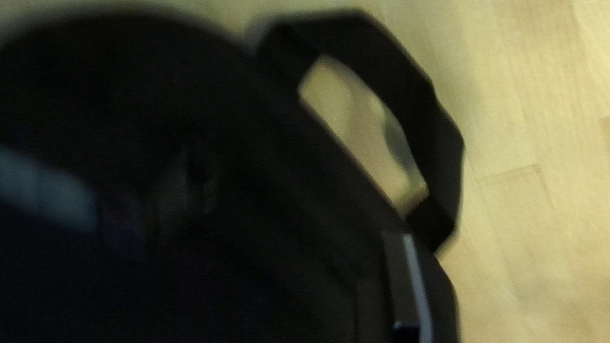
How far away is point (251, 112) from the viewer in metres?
0.245

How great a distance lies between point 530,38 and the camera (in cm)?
23.6

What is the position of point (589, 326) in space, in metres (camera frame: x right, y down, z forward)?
(0.142, 0.077, 0.276)

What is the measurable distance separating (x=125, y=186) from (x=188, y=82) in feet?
0.170

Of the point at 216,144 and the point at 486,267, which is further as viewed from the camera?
the point at 486,267

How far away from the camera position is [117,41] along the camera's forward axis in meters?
0.256

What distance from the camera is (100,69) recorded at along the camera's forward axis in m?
0.251

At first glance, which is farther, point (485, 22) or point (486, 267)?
point (486, 267)

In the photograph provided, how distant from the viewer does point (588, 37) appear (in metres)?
0.231

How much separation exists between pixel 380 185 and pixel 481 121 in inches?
2.18

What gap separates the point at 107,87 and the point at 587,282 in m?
0.234

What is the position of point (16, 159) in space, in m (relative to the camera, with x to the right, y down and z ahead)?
(-0.110, -0.004, 0.231)

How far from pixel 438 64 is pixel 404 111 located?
2.4 cm

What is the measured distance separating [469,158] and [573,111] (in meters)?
0.047

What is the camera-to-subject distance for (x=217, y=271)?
21.9cm

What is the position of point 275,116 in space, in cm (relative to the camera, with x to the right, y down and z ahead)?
(-1.2, -2.3, 24.6)

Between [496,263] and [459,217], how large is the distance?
33 mm

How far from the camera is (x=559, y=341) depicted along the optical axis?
11.16 inches

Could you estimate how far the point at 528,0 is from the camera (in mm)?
231

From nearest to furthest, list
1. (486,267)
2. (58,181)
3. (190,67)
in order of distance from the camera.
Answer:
(58,181), (190,67), (486,267)

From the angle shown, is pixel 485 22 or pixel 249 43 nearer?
pixel 485 22

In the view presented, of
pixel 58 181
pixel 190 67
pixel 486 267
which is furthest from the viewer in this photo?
pixel 486 267

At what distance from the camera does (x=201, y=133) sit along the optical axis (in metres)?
0.240
